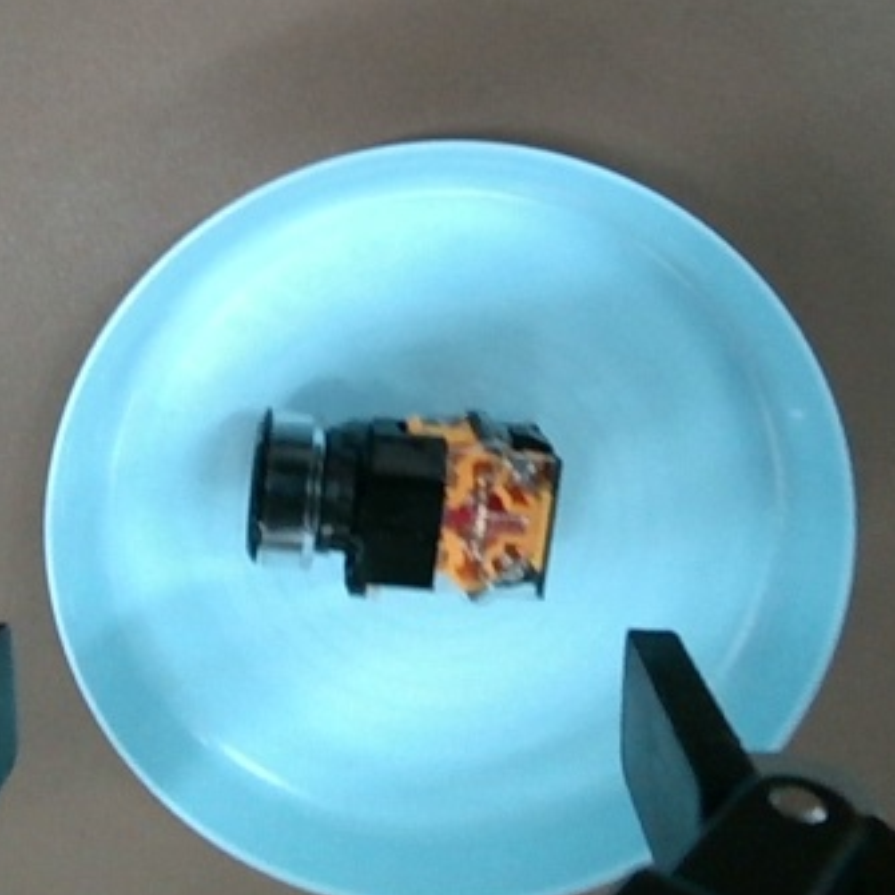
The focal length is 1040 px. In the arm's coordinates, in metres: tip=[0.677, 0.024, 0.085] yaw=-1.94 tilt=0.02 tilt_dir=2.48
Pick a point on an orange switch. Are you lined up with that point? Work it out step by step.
Orange switch: pixel (412, 506)
Where the gripper would land: (337, 548)
Error right in the image ≈ 0.017 m
Error up in the image ≈ 0.010 m
Image right, in the arm's axes = (cos(yaw), sin(yaw)) = (cos(-1.94), sin(-1.94)) = (-0.361, -0.933)
Image up, in the arm's axes = (-sin(yaw), cos(yaw)) = (0.933, -0.361)
Move = error right × image right + error up × image up = 0.017 × (-0.361, -0.933) + 0.010 × (0.933, -0.361) = (0.003, -0.019) m
Goal = tip + move = (0.677, 0.024) + (0.003, -0.019) = (0.680, 0.005) m
Distance to move = √(0.003² + (-0.019)²) = 0.019 m
Lined up (within 0.02 m)? 0.019 < 0.02, so yes
